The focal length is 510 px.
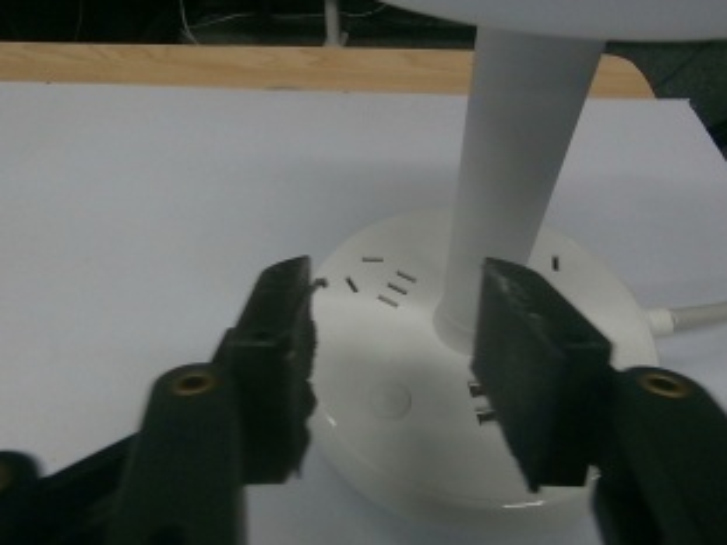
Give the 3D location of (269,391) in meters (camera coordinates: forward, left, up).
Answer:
(0.074, 0.014, -0.017)

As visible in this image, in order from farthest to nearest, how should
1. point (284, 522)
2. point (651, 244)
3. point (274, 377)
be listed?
point (651, 244), point (284, 522), point (274, 377)

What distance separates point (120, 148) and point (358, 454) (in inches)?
9.02

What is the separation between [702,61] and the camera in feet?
5.281

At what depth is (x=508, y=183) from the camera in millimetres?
117

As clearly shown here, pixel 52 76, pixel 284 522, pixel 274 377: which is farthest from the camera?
pixel 52 76

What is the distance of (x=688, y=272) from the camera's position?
22.6cm

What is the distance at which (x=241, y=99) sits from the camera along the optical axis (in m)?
0.314

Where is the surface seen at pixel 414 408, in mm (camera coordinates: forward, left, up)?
(152, -15, -40)

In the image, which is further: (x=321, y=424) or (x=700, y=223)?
(x=700, y=223)

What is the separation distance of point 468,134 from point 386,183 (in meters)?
0.146

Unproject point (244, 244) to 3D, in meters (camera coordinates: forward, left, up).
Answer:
(0.235, 0.056, 0.013)

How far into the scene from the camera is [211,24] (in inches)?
70.07

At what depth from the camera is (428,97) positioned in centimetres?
31.6

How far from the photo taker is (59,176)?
266 mm

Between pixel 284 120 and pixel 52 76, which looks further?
pixel 52 76

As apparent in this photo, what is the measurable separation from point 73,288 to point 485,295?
0.632 feet

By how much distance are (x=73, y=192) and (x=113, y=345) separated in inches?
4.14

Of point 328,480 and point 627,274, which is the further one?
point 627,274

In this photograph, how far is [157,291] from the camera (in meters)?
0.216

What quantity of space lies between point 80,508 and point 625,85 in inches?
16.03

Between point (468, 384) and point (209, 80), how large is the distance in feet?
1.008

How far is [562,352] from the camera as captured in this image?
0.234ft
